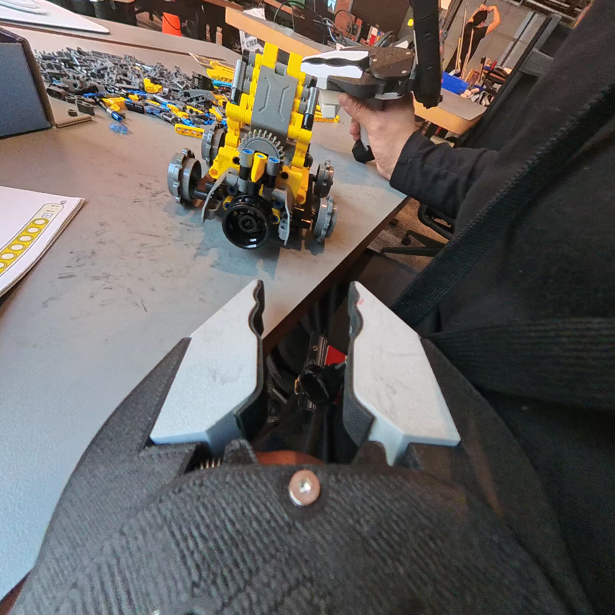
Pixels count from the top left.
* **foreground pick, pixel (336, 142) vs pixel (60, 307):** Pixel (60, 307)
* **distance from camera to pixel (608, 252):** 4.1 inches
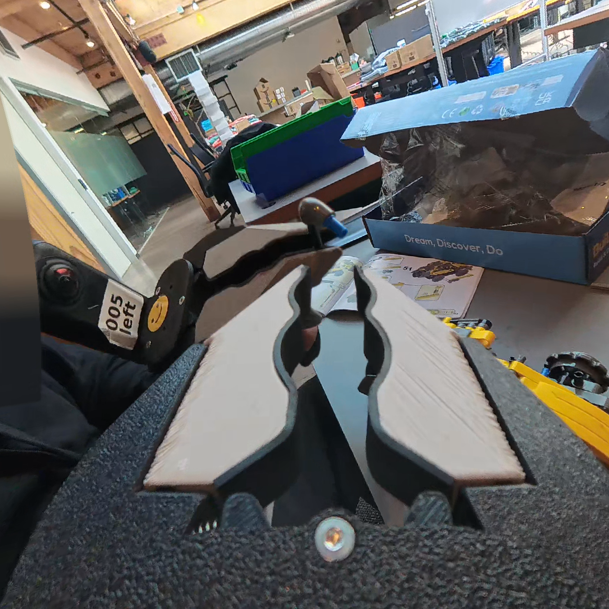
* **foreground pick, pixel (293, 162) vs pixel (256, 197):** Pixel (293, 162)
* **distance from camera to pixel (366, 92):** 159.1 inches
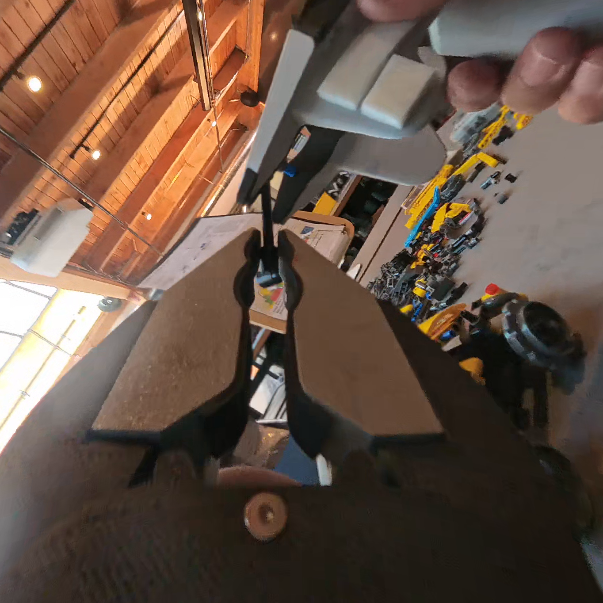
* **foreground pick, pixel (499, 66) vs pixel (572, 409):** Pixel (499, 66)
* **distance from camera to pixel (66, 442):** 2.4 inches
